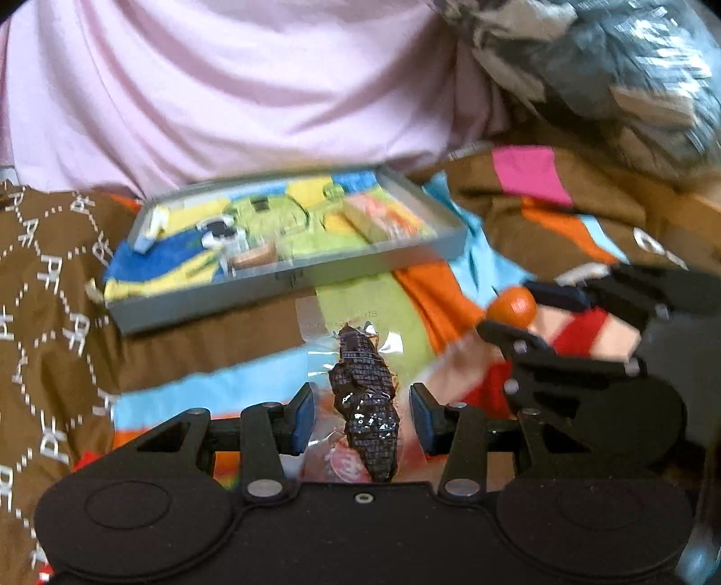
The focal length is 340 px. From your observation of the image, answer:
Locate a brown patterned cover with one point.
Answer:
(49, 288)

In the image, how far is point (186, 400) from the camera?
22.9cm

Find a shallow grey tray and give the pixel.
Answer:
[279,288]

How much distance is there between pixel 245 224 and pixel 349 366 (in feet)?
1.010

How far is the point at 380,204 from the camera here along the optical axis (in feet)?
1.188

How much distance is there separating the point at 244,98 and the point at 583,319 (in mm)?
499

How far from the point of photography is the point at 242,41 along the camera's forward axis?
1.153ft

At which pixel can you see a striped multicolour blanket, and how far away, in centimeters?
(360, 310), 29.0 centimeters

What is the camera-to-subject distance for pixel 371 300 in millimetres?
298

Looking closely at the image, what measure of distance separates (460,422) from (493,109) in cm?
59.9

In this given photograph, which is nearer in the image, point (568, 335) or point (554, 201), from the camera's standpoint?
point (568, 335)

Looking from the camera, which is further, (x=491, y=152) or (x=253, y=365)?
(x=491, y=152)

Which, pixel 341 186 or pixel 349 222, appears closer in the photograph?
pixel 349 222

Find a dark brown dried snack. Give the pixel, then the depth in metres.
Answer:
[365, 396], 0.141 metres

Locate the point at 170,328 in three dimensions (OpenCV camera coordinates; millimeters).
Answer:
(-182, 18, 280)

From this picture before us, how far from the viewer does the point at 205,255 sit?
339mm

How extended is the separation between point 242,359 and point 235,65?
0.412 metres

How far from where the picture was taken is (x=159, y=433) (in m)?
0.074

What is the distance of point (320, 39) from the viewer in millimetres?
396

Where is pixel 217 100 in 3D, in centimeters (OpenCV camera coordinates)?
(-20.7, -29.7, 37.6)

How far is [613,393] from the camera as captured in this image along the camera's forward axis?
0.102 m
